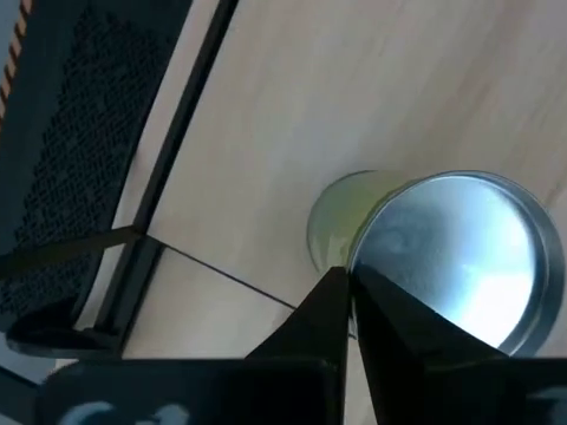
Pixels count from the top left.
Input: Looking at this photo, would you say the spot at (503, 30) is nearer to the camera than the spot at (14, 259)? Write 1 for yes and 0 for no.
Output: 0
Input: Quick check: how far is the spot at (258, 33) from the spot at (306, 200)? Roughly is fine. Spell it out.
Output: nine centimetres
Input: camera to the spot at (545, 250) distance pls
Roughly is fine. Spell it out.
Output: twelve centimetres
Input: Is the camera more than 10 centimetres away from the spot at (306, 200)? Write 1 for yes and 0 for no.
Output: 1
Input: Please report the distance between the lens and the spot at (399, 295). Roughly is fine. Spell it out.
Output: eight centimetres
